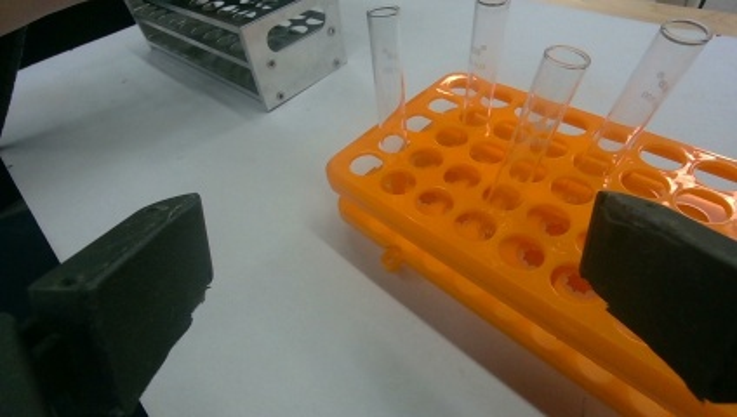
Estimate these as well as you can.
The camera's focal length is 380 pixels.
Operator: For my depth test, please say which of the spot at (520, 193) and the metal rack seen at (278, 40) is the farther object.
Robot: the metal rack seen at (278, 40)
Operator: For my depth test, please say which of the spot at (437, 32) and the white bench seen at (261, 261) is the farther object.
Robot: the spot at (437, 32)
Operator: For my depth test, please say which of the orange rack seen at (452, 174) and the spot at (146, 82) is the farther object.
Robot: the spot at (146, 82)
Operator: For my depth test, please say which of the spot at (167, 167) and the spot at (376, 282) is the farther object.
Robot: the spot at (167, 167)
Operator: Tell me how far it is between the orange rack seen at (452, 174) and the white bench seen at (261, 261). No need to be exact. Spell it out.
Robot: twelve centimetres
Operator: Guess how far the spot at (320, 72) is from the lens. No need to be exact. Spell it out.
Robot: thirty-six centimetres
